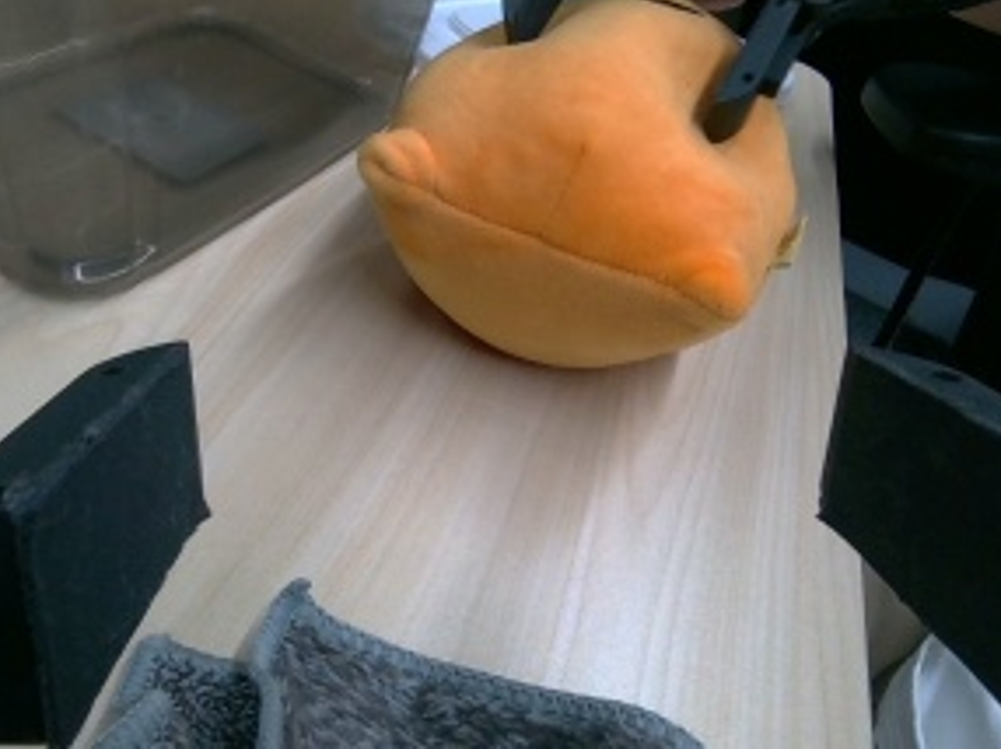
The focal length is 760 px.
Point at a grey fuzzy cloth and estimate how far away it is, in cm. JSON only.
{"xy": [327, 687], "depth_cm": 15.5}
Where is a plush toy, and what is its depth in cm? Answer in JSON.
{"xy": [589, 232], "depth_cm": 19.8}
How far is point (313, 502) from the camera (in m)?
0.20
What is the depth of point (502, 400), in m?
0.24
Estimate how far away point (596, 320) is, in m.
0.21
